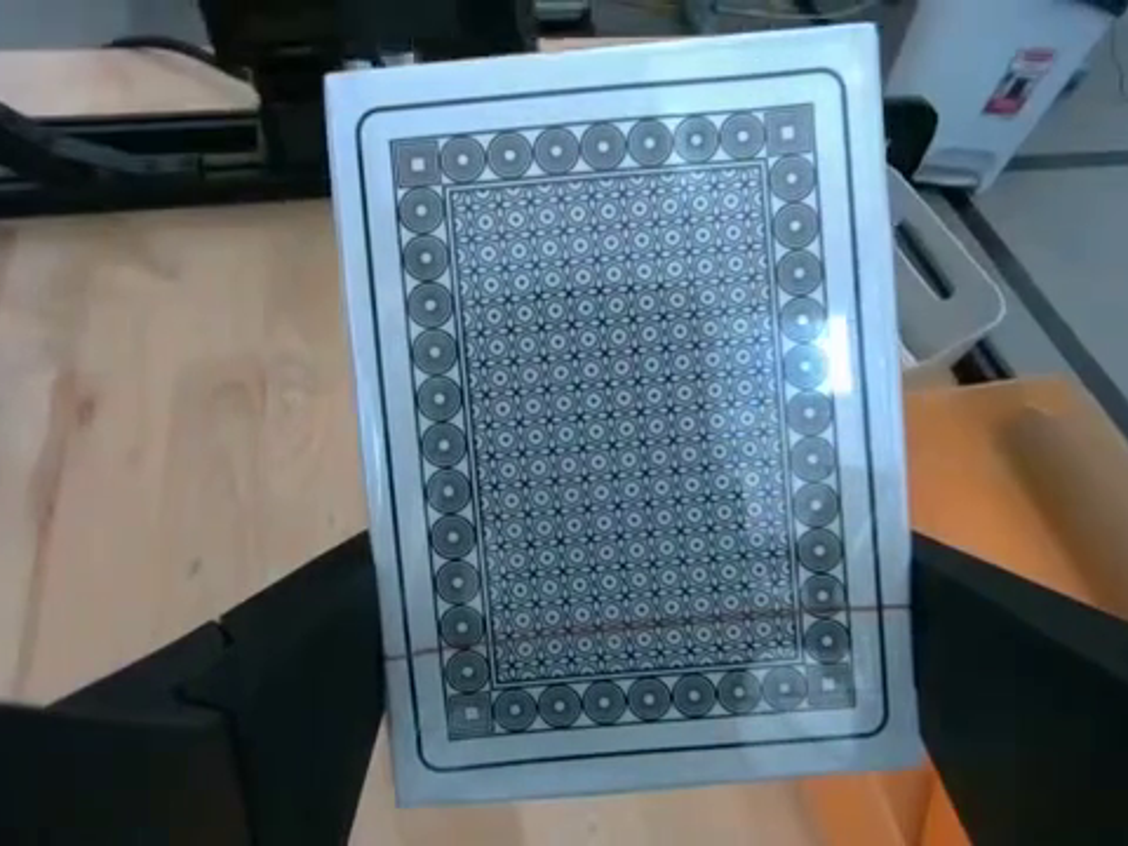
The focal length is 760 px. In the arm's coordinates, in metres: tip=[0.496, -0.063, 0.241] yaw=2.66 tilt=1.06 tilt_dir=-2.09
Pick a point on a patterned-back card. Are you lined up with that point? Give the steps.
Patterned-back card: pixel (621, 403)
Going straight down, the gripper lands at: (640, 555)
Gap right in the picture ≈ -0.005 m
Gap up in the picture ≈ 0.006 m
Picture right, in the arm's axes = (cos(yaw), sin(yaw)) = (cos(2.66), sin(2.66)) = (-0.886, 0.463)
Picture up, in the arm's axes = (-sin(yaw), cos(yaw)) = (-0.463, -0.886)
Move = gap right × picture right + gap up × picture up = -0.005 × (-0.886, 0.463) + 0.006 × (-0.463, -0.886) = (0.002, -0.008) m
Goal = tip + move = (0.496, -0.063) + (0.002, -0.008) = (0.498, -0.071) m
Distance to move = √(0.002² + (-0.008)²) = 0.008 m
Lined up (within 0.02 m)? 0.008 < 0.02, so yes
